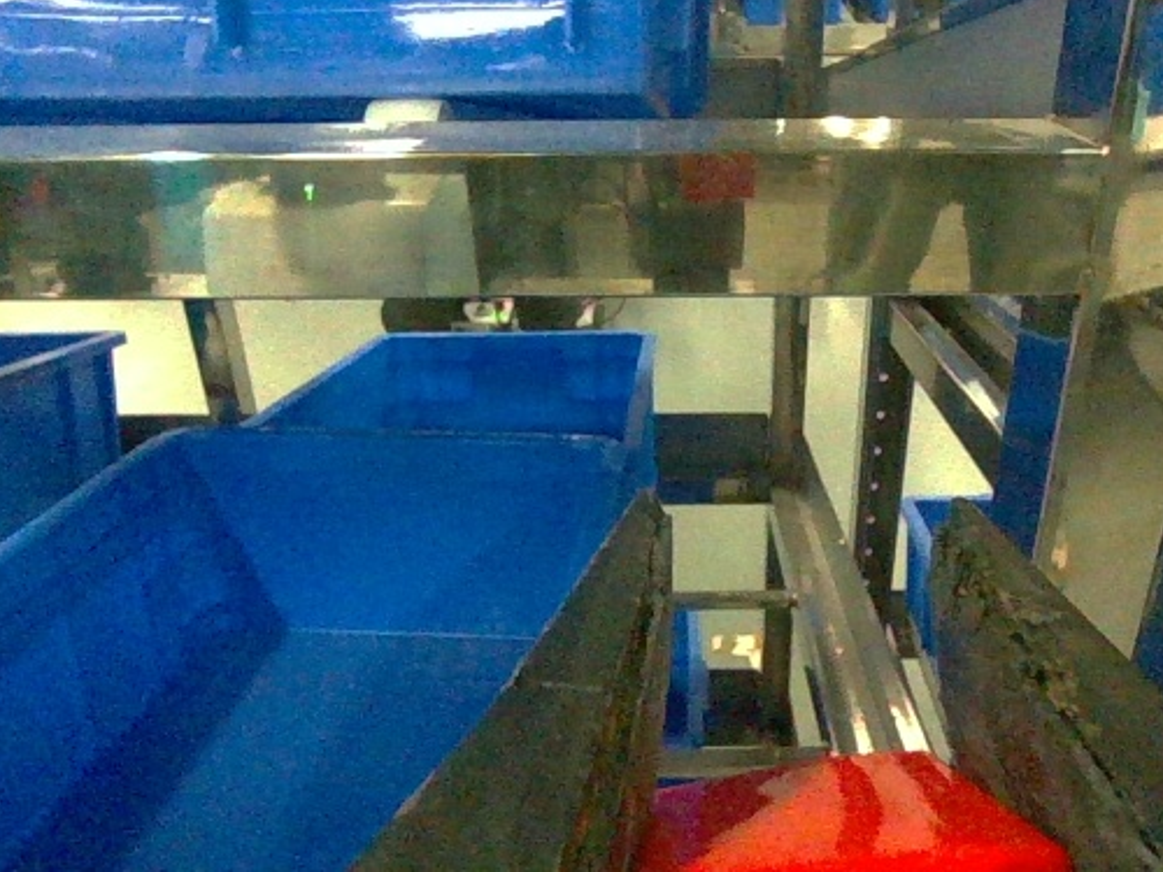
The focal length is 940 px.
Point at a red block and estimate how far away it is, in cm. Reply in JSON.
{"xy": [850, 822], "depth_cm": 7.0}
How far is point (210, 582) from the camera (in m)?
0.670
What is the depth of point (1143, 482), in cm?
26.3
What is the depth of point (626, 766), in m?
0.072
